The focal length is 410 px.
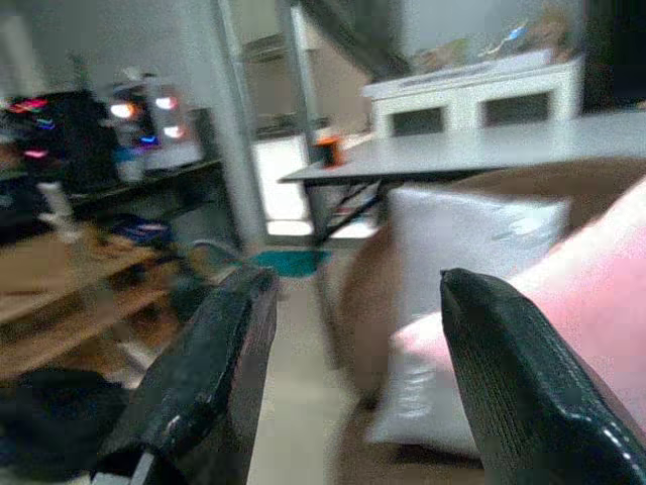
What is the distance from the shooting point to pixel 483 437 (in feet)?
0.249

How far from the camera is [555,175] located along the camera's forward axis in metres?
0.787

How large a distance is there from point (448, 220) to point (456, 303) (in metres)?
0.587

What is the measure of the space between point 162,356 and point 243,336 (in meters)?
0.013

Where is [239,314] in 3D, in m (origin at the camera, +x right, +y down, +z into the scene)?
(-0.015, 0.012, 0.071)

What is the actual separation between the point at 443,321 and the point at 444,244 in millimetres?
554

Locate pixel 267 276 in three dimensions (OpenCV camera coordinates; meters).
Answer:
(-0.014, 0.008, 0.096)

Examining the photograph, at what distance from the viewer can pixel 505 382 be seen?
6.8 cm

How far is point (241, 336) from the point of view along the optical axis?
6.8 centimetres

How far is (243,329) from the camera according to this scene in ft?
0.229

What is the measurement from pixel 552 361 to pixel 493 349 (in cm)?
1.1

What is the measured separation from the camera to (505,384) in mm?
68

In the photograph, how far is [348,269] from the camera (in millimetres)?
774

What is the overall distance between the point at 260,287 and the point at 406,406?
21.74 inches

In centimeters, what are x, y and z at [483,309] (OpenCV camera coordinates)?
(3.0, 1.3, 7.8)

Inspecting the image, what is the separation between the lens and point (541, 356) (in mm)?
65

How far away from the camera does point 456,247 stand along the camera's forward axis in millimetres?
630
